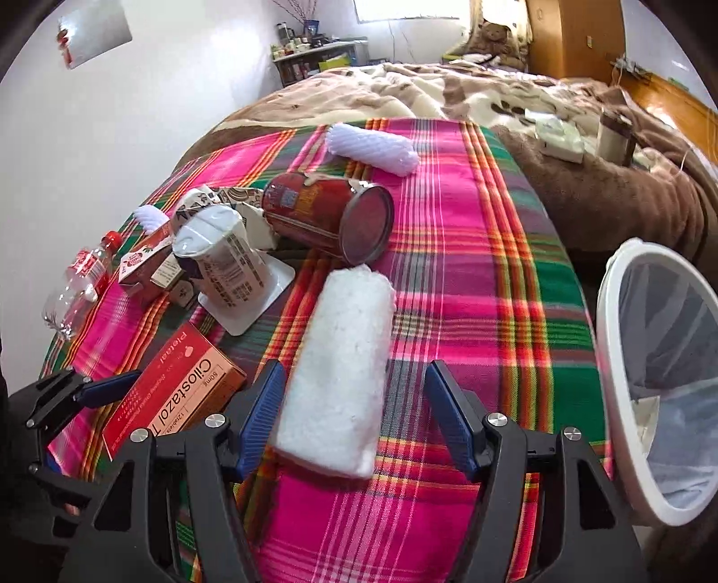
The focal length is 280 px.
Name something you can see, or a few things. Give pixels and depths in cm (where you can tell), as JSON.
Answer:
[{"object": "rumpled brown blanket", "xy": [448, 93], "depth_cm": 56.6}, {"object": "wooden wardrobe", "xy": [574, 35]}]

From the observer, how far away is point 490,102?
19.41 inches

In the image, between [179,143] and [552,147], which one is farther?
[179,143]

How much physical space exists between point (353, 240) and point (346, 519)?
0.14 m

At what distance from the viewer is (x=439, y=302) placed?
0.490ft

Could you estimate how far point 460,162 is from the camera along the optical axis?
9.32 inches

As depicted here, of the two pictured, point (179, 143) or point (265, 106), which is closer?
point (265, 106)

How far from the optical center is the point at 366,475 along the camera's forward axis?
0.10 meters

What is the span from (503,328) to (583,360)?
2.10 inches

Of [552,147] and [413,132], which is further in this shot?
[552,147]

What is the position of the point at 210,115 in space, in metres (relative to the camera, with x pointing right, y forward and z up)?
(-0.850, 1.239, 1.103)

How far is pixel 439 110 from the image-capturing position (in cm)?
49.1

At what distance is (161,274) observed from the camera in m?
0.17

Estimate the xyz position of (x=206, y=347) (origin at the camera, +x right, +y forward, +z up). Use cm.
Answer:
(-8.1, 13.8, -2.7)

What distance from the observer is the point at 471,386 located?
0.12 m

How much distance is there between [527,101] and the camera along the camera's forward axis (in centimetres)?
46.9

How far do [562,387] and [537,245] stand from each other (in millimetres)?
101

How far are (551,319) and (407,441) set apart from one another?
0.10 metres
